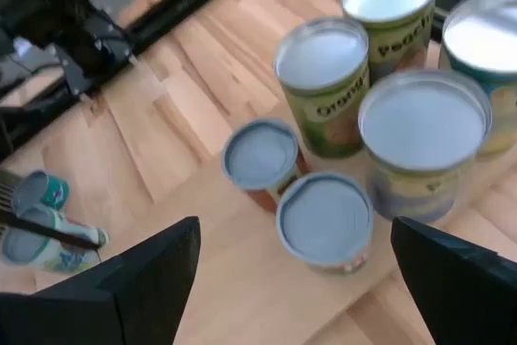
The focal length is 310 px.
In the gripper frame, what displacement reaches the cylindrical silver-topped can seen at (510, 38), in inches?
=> Move the gripper 5 inches right, 3 inches up and 4 inches forward.
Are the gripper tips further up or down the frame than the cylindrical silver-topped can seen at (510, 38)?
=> In the frame, the gripper tips appear further down.
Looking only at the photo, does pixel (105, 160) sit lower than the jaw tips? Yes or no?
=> No.
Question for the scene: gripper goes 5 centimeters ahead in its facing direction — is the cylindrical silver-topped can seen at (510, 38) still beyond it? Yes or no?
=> yes
